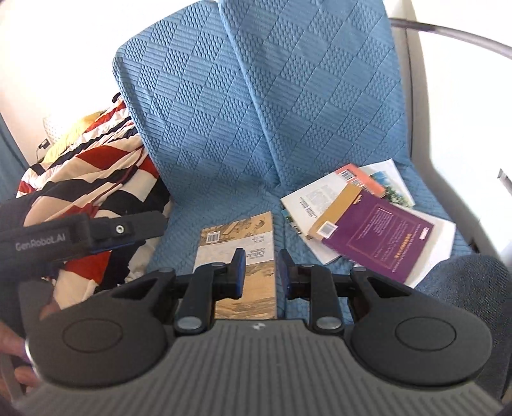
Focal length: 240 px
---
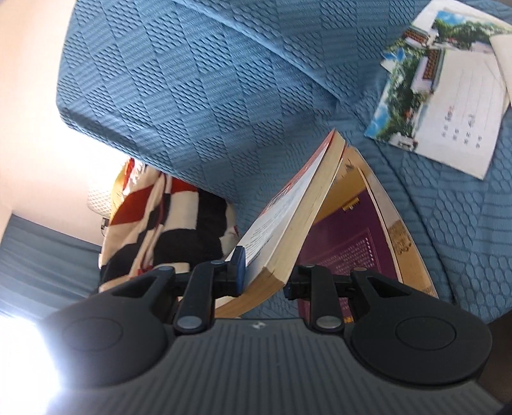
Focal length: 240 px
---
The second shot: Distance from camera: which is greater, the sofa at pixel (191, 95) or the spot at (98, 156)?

the spot at (98, 156)

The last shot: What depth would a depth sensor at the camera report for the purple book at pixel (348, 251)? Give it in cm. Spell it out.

twenty-seven centimetres

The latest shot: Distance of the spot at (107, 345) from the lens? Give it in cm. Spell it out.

four centimetres

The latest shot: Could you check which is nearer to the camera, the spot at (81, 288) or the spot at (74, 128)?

the spot at (74, 128)

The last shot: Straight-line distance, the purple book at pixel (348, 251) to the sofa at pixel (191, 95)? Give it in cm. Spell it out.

thirty-five centimetres

